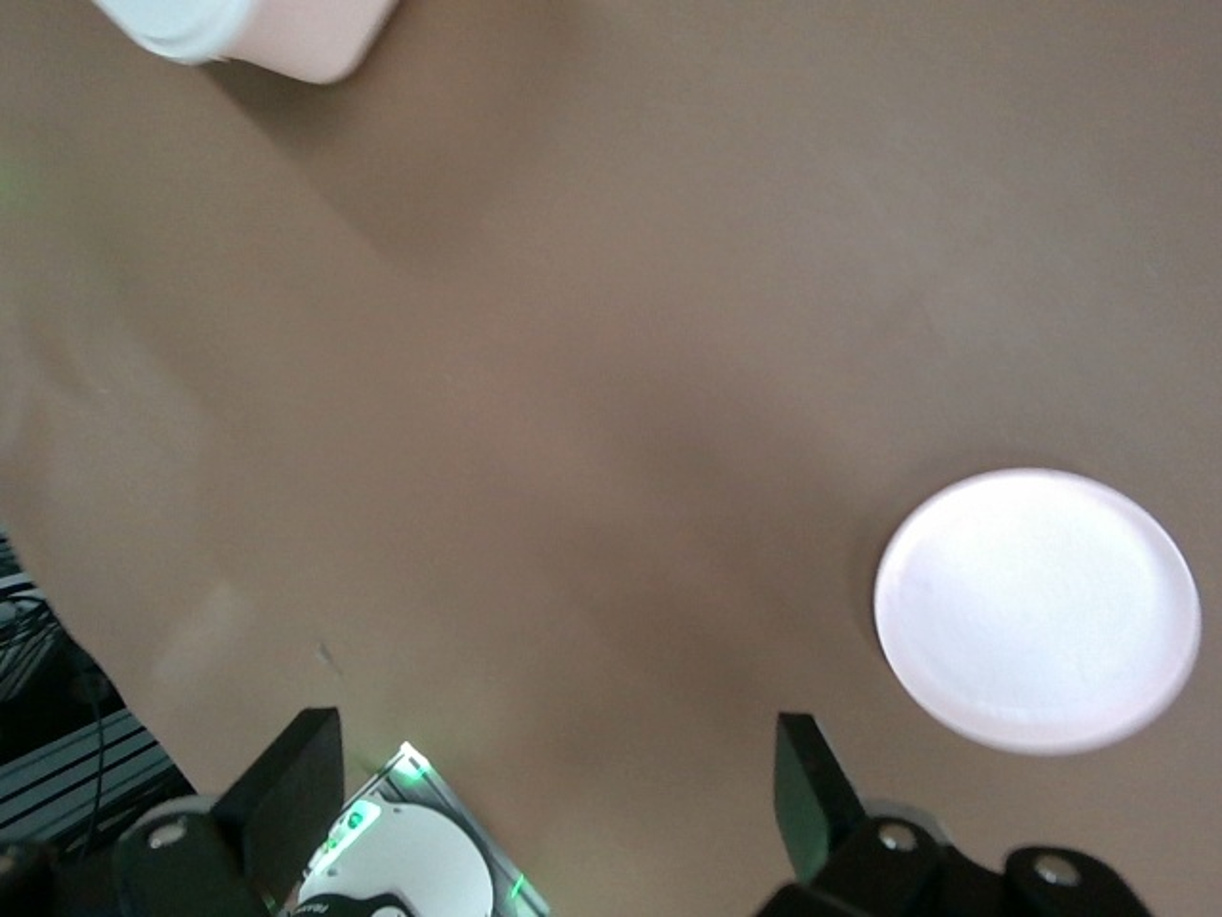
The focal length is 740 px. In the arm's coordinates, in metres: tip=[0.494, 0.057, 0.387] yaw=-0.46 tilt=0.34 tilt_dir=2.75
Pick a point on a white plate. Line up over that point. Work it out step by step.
White plate: at (1037, 606)
Where the gripper would land: (774, 471)
Gap right in the image ≈ 0.174 m
Gap up in the image ≈ -0.082 m
Image right, in the arm's axes = (cos(yaw), sin(yaw)) = (cos(-0.46), sin(-0.46)) = (0.896, -0.444)
Image up, in the arm's axes = (-sin(yaw), cos(yaw)) = (0.444, 0.896)
Move = gap right * image right + gap up * image up = 0.174 * (0.896, -0.444) + (-0.082) * (0.444, 0.896) = (0.119, -0.151) m
New position = tip + move = (0.494, 0.057) + (0.119, -0.151) = (0.613, -0.094) m
Length of the move = sqrt(0.119^2 + (-0.151)^2) = 0.192 m
Already lined up (within 0.02 m)? 0.192 >= 0.02, so no
